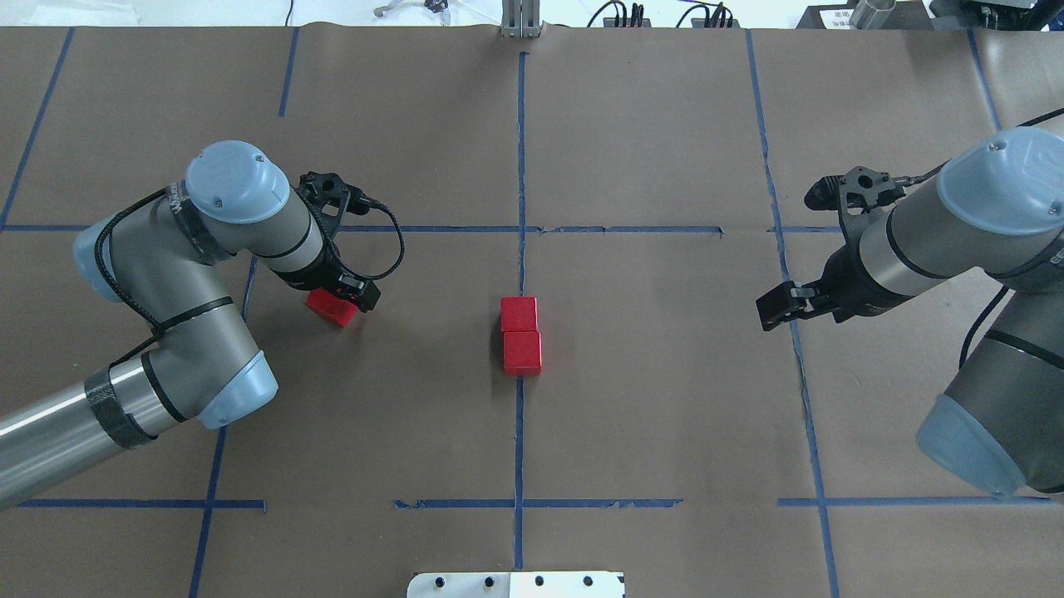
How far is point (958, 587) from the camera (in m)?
0.73
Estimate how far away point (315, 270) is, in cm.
66.4
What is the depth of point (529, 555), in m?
0.73
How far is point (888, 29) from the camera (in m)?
1.04
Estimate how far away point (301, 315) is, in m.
0.85
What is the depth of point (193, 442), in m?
0.78
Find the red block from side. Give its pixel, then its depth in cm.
(522, 350), 77.9 cm
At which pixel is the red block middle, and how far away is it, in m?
(518, 312), 0.794 m
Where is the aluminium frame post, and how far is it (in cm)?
(520, 18), 99.2 cm
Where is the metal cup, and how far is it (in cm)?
(867, 14), 107.8 cm
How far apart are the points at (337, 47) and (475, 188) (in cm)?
37.5
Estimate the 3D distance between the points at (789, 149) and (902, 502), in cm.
55.0
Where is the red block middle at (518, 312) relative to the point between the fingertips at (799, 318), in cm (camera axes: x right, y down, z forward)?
-33.7, -0.4, 10.4
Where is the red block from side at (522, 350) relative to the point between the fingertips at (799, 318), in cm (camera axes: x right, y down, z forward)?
-33.1, 4.5, 8.8
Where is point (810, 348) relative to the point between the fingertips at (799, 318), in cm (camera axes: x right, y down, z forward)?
7.8, 4.7, 13.8
